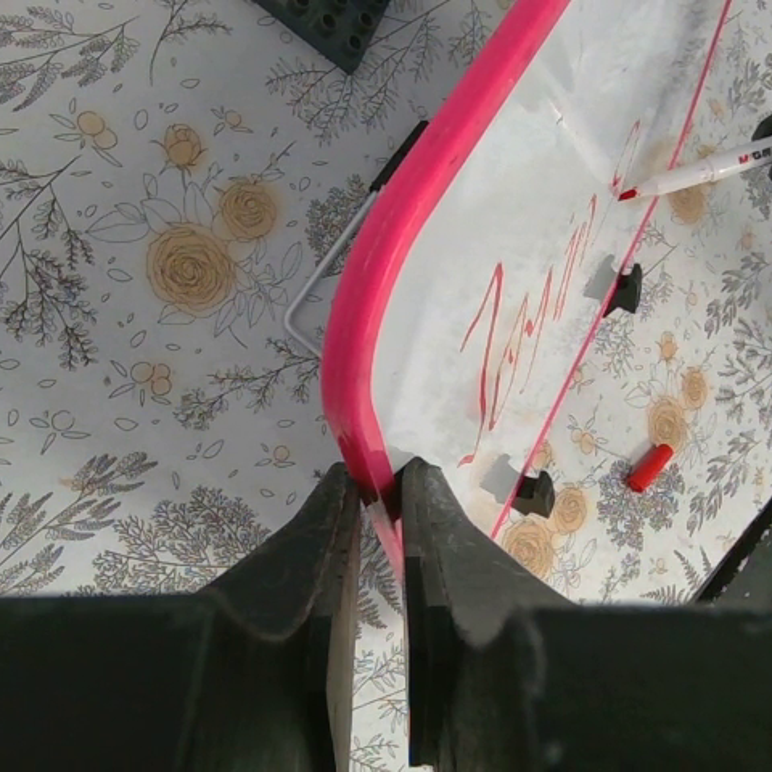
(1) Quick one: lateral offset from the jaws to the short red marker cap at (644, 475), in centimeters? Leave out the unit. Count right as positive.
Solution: 15.9
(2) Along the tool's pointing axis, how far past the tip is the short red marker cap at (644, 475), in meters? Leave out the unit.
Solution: 0.163
